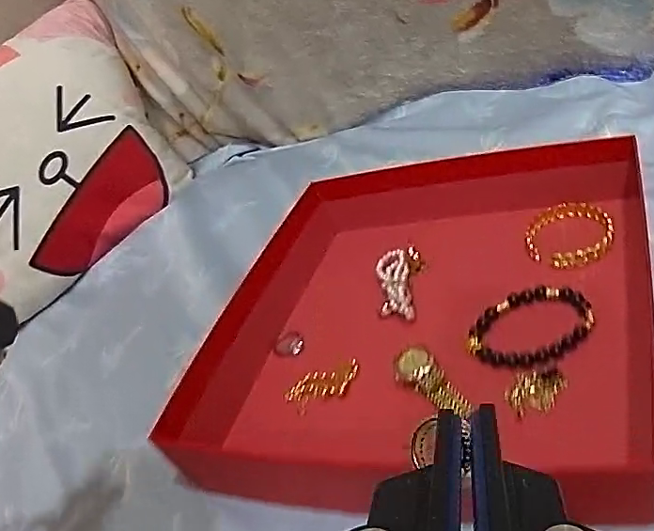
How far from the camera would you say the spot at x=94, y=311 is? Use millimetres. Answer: That's 557 mm.
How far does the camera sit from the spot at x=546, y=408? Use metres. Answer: Roughly 0.258 m.
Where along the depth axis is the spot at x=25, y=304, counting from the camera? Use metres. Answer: Around 0.598 m.
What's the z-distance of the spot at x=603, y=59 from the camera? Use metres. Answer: It's about 0.446 m away.
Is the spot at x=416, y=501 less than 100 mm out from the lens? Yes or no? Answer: yes
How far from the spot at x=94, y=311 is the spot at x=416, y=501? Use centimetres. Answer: 53.4 cm
